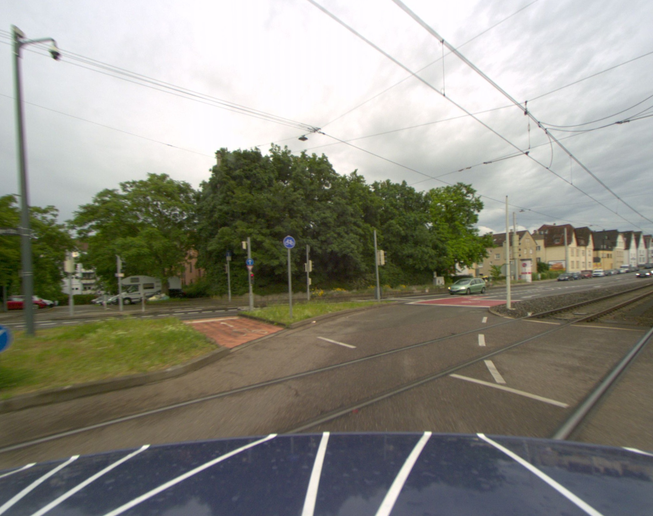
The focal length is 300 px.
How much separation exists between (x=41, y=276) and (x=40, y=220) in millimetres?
8022

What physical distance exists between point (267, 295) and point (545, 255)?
84.1 meters

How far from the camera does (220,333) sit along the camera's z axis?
9167 millimetres

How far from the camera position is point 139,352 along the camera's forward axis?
18.8 feet

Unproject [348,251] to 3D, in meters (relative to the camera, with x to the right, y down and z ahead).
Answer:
(1.84, -0.53, 25.48)

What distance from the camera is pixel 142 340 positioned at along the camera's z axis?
20.8 ft

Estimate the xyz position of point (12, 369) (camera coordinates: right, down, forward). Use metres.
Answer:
(-5.32, 1.89, 4.95)

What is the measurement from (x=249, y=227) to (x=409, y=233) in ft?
70.5

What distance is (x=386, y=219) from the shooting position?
32.6 meters

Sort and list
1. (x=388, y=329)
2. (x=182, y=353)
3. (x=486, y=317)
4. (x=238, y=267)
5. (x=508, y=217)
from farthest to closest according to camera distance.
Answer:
(x=238, y=267), (x=508, y=217), (x=486, y=317), (x=388, y=329), (x=182, y=353)

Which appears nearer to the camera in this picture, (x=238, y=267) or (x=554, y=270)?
(x=238, y=267)

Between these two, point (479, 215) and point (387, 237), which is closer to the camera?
point (387, 237)

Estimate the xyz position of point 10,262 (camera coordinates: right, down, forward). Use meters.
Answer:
(-22.51, 0.32, 21.40)

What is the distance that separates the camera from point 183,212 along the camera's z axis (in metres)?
27.0

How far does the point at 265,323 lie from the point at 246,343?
115 inches

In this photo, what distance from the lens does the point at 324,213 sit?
84.5 feet

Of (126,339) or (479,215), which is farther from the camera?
(479,215)

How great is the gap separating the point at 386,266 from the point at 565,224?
73.1 meters

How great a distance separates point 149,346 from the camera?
20.2 feet

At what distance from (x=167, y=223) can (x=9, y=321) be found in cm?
1572

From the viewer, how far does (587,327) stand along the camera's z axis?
27.5ft

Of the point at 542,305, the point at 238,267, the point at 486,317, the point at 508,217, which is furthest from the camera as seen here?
the point at 238,267

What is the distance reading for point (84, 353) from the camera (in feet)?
20.0
